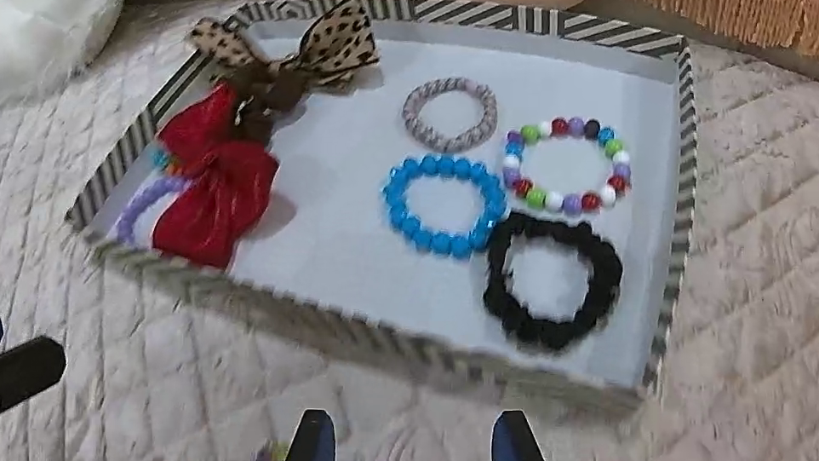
A grasp on the black scrunchie requires a jaw opening of about 0.057 metres.
The black scrunchie appears at a camera distance of 0.214 metres.
The camera sees the striped tray at a depth of 0.209 metres.
In the real scene, the striped tray seen at x=383, y=337 and the black scrunchie seen at x=605, y=267 are separated by 0.099 metres, point to point.
